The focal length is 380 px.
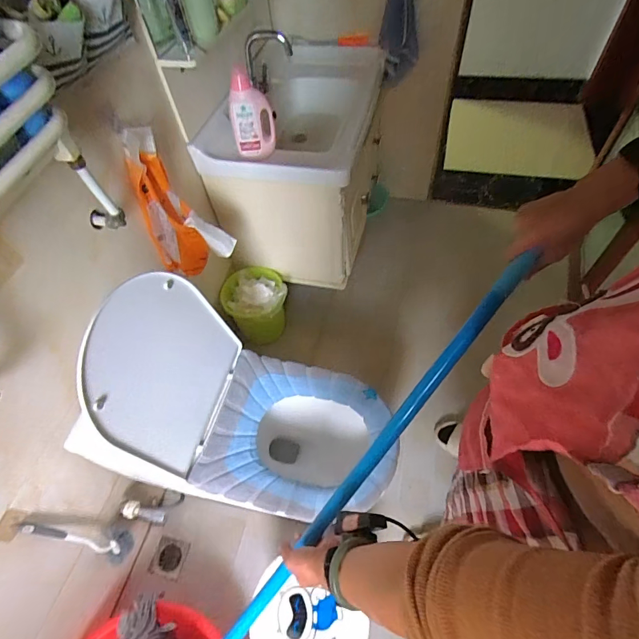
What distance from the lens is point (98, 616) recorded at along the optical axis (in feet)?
3.566

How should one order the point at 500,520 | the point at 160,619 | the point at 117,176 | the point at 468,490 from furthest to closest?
the point at 160,619
the point at 117,176
the point at 468,490
the point at 500,520

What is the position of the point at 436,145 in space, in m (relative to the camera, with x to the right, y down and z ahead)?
(0.658, -0.980, 2.157)

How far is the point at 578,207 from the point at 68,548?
3.926 feet

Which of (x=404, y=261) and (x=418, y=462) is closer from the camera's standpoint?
(x=418, y=462)

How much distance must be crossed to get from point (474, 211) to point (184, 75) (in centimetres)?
162.7

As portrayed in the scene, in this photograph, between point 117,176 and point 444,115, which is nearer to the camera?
point 117,176

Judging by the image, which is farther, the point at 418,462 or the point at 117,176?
the point at 418,462

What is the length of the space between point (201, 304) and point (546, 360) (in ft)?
2.515

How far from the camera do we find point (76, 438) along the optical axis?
0.807 meters

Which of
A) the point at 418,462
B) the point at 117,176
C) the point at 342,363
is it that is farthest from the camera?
the point at 342,363

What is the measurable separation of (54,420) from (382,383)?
1.642 metres

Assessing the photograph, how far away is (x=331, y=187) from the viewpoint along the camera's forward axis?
117.3cm

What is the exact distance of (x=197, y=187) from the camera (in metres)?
1.197

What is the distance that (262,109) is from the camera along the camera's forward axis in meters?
1.112

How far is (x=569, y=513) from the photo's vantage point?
301 millimetres

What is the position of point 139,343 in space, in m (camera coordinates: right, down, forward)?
(-0.376, 0.051, 0.798)

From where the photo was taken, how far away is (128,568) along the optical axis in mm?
1174

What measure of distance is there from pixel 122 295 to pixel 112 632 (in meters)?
0.910

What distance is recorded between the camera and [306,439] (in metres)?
1.204

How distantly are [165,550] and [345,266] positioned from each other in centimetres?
115.9

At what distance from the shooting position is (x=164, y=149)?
1.042m

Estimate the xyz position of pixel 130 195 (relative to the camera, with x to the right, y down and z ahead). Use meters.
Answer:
(-0.455, -0.299, 0.922)
